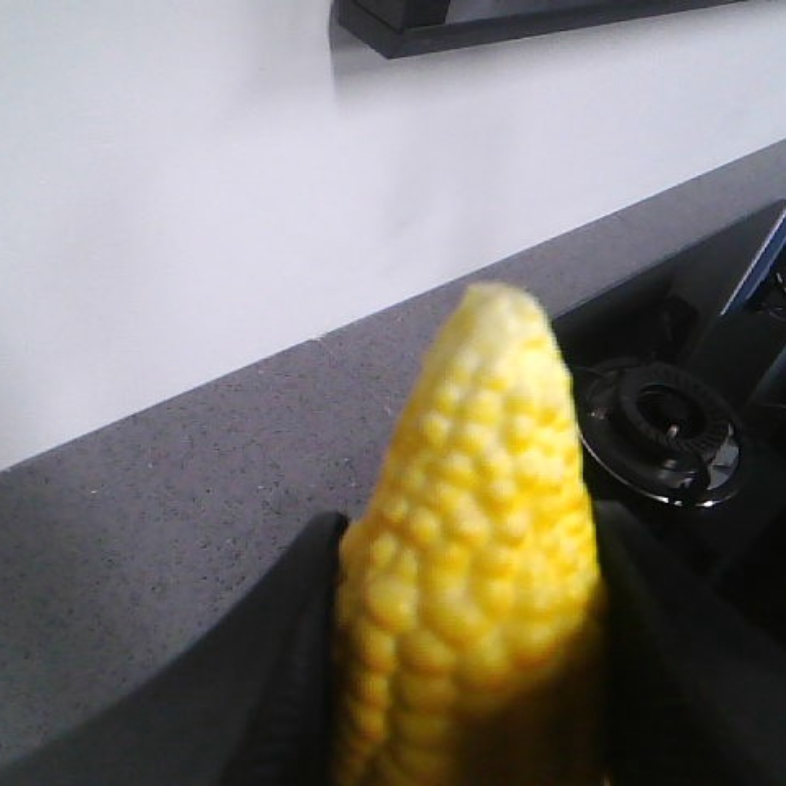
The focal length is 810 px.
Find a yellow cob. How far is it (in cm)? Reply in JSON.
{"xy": [472, 593], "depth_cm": 9.3}
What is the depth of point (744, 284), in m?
1.010
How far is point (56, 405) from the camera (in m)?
0.585
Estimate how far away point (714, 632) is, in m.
0.083
